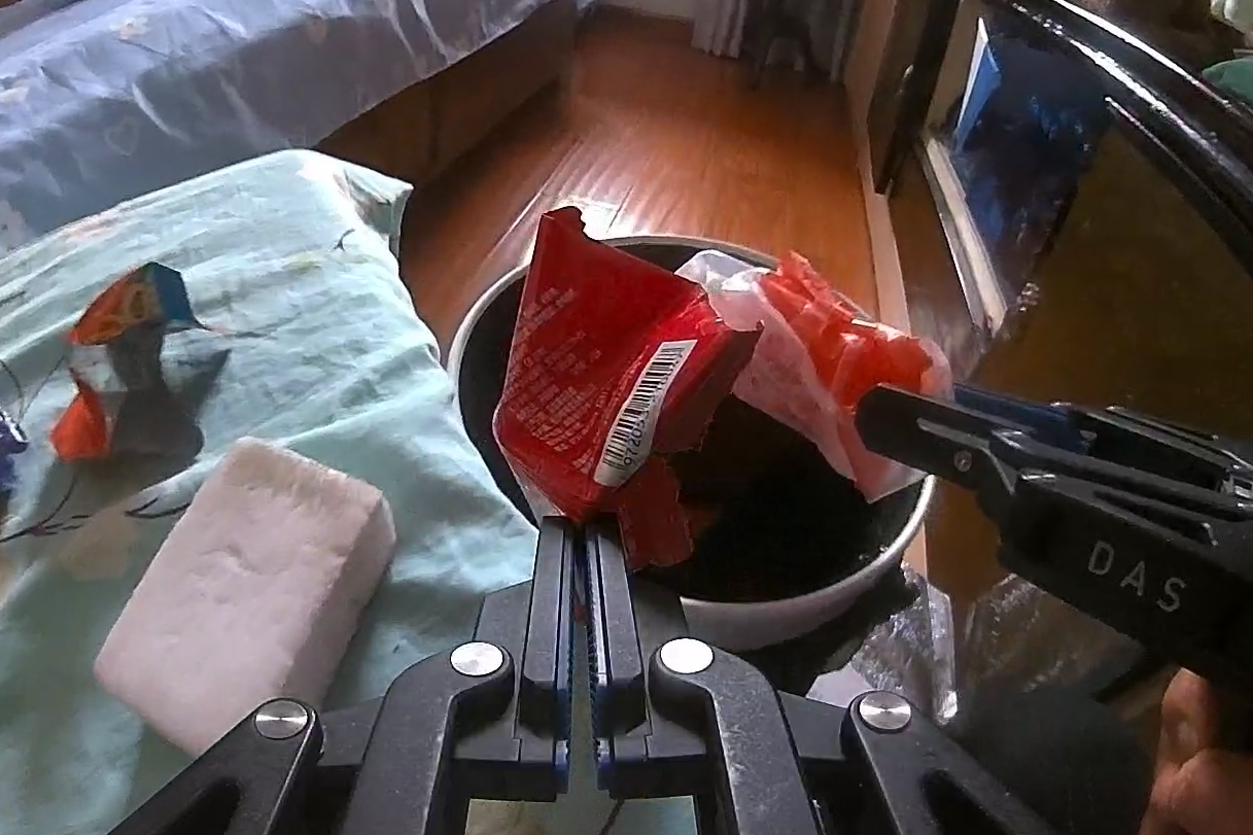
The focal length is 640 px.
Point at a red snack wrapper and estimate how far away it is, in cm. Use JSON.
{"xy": [621, 370], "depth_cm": 12.5}
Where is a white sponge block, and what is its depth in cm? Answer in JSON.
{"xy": [220, 635], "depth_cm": 10.6}
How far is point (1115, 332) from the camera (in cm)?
38.2
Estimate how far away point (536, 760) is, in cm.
6.5
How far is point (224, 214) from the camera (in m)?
0.222
